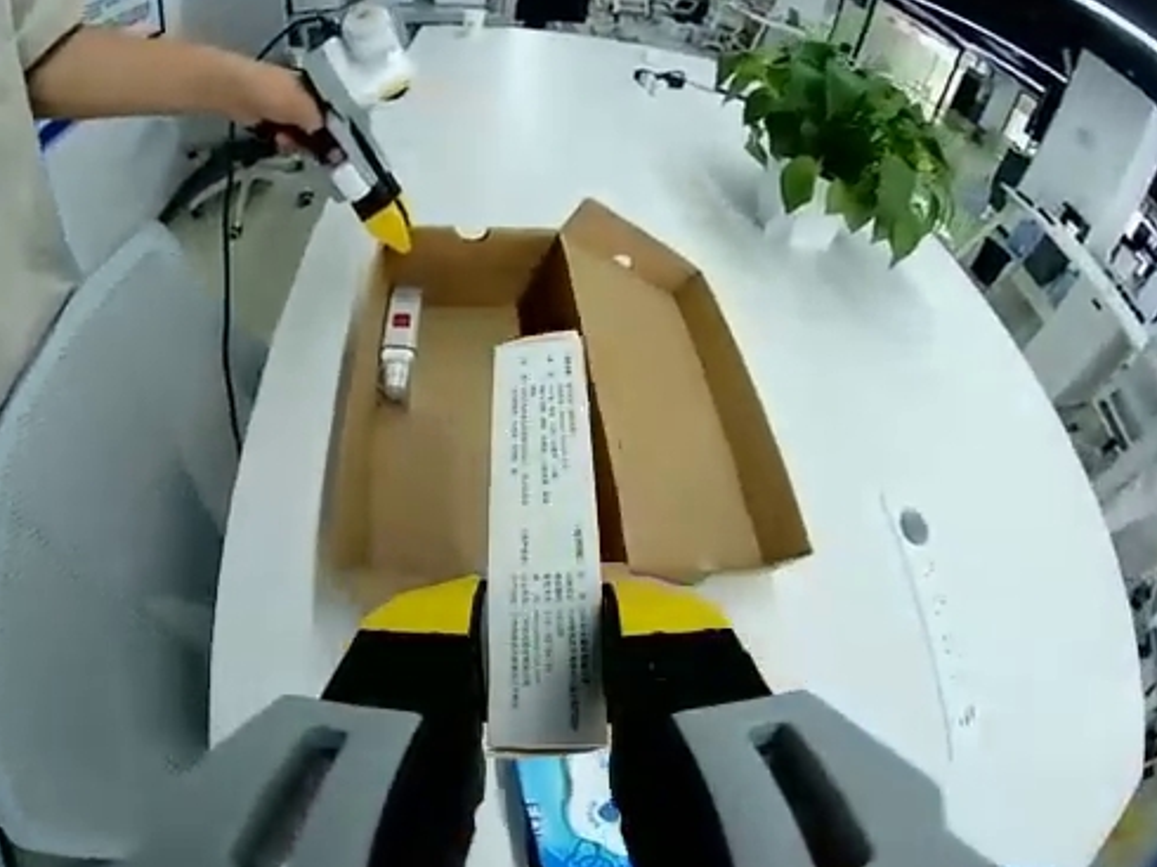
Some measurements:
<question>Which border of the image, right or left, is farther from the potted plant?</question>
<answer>left</answer>
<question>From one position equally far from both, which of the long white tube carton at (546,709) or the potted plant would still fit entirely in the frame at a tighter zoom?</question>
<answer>the long white tube carton</answer>
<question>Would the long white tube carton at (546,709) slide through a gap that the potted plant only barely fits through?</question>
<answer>yes</answer>
